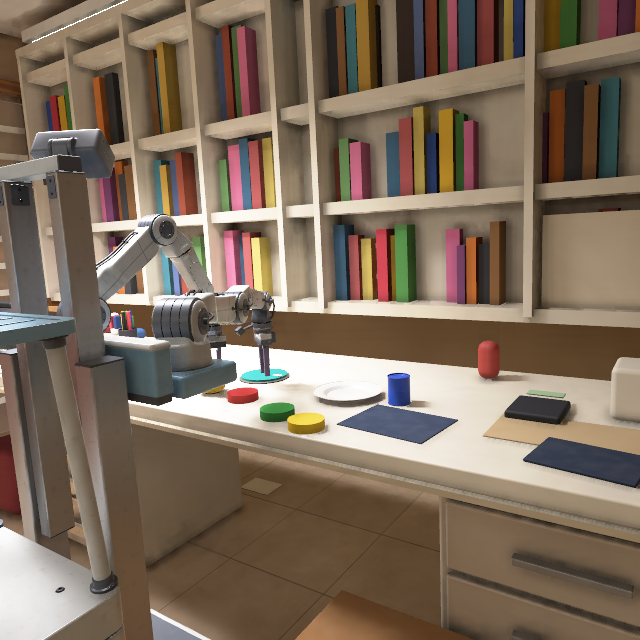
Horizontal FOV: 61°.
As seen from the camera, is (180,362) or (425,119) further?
(425,119)

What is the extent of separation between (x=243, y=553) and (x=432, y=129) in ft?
6.17

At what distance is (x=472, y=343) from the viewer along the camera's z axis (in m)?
2.59

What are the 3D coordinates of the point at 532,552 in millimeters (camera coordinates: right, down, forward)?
(477, 521, 1224)

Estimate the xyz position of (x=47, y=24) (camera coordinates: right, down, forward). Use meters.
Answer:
(-1.580, -1.713, 3.165)

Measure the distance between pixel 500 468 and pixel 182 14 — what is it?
2.53 metres

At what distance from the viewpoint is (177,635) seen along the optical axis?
4.832 feet

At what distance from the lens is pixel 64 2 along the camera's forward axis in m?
3.23

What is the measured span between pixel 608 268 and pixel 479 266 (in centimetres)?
44.9

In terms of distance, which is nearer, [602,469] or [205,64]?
[602,469]

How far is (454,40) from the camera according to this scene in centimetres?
200.3

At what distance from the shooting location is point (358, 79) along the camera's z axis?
2.24m

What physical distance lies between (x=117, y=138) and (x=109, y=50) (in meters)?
0.47

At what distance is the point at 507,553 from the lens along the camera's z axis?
1.26 m

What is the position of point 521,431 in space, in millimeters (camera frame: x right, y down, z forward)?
(499, 276, 1351)

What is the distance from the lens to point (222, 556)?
87.30 inches

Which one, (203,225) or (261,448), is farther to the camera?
(203,225)

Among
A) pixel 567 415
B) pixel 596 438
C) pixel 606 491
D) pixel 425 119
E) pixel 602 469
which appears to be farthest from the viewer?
pixel 425 119

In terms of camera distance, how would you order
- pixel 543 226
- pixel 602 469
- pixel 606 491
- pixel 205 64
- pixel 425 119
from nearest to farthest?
pixel 606 491
pixel 602 469
pixel 543 226
pixel 425 119
pixel 205 64

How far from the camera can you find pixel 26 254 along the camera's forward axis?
3.943 ft

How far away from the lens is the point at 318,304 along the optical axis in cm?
240.5

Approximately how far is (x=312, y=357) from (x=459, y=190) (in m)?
0.90

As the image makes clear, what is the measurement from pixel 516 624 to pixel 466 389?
0.68 meters
